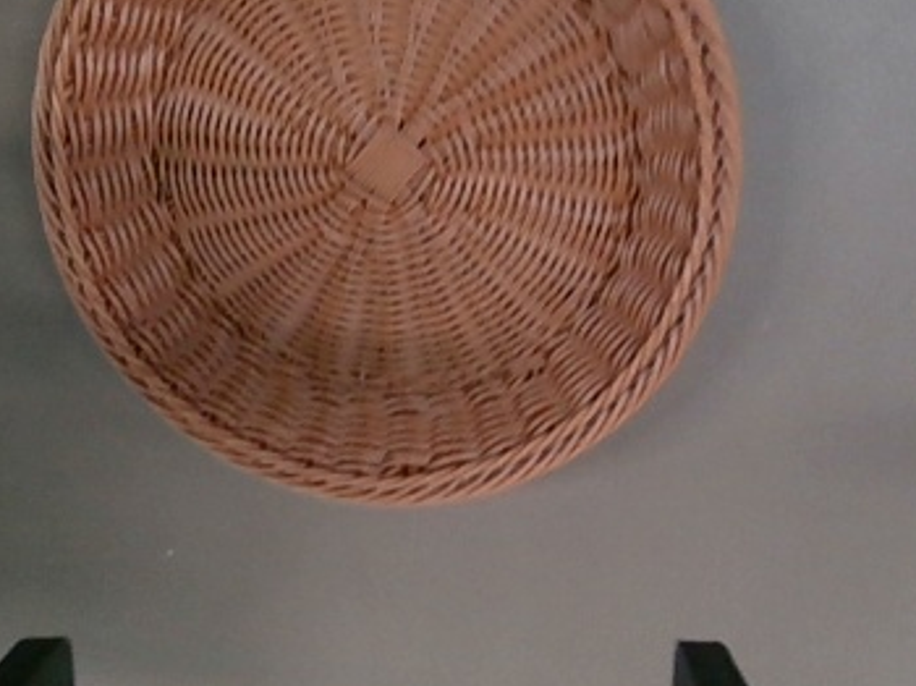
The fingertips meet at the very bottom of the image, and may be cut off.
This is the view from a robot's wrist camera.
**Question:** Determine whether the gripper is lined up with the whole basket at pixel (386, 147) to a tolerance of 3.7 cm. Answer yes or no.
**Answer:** No.

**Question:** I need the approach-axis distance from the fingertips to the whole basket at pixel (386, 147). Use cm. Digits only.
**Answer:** 30.6

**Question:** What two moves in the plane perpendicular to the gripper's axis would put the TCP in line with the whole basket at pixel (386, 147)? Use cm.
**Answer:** left: 1.8 and up: 8.4

